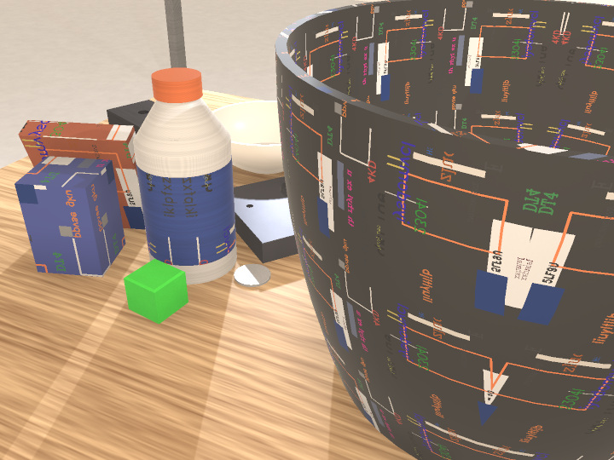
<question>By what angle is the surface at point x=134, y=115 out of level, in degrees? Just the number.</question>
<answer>1</answer>
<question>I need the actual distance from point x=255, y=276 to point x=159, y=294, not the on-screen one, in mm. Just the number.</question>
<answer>75</answer>
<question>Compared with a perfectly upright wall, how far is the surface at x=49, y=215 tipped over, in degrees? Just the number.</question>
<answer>0</answer>
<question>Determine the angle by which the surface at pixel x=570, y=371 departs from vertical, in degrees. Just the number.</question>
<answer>10</answer>
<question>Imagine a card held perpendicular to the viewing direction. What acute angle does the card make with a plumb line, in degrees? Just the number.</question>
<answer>31</answer>
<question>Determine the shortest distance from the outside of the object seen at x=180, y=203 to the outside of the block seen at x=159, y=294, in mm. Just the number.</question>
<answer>10</answer>
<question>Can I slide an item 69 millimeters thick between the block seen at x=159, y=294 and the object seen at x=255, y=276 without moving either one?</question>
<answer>No</answer>
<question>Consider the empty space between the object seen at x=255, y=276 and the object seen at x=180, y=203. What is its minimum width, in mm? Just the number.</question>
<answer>5</answer>
